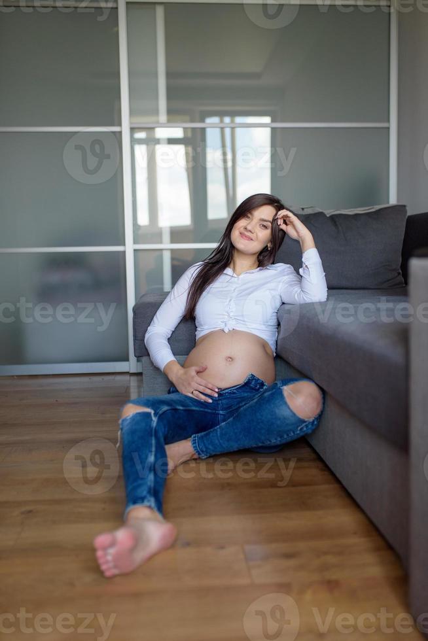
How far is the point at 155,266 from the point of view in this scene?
329 cm

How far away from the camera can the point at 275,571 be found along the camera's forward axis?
1097 mm

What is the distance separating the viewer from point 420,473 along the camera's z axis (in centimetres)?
89

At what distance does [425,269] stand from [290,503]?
31.4 inches

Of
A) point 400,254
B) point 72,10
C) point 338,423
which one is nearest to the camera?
point 338,423

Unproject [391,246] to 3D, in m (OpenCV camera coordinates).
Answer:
(0.80, -0.34, 2.44)

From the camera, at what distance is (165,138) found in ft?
10.6

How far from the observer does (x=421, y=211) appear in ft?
9.77

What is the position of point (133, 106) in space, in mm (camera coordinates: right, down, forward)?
(-477, -1276, 3201)

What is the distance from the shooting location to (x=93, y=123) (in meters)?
3.19

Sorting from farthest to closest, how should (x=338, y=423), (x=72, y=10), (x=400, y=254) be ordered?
(x=72, y=10) → (x=400, y=254) → (x=338, y=423)

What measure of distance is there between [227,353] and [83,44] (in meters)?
2.39

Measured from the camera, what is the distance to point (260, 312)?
71.8 inches

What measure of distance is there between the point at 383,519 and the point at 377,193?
2568mm

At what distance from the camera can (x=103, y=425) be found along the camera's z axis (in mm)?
2150

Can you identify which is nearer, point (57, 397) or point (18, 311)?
point (57, 397)

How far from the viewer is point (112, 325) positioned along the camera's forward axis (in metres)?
3.31

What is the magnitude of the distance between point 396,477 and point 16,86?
3063 mm

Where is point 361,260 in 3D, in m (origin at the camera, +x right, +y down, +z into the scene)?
(0.66, -0.27, 2.42)

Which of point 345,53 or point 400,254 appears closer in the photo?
point 400,254

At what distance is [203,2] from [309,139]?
100 cm

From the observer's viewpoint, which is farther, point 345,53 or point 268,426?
point 345,53

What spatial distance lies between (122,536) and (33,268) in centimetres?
249
